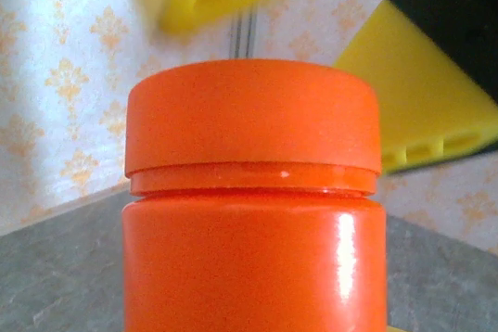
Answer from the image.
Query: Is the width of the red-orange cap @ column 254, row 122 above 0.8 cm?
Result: Yes
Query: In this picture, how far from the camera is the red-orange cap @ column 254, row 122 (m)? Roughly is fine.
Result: ~0.05 m
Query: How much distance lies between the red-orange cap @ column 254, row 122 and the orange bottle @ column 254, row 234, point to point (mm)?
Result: ~16 mm
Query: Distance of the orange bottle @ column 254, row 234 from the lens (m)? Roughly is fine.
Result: ~0.05 m
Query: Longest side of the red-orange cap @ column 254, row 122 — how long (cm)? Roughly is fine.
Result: ~4 cm
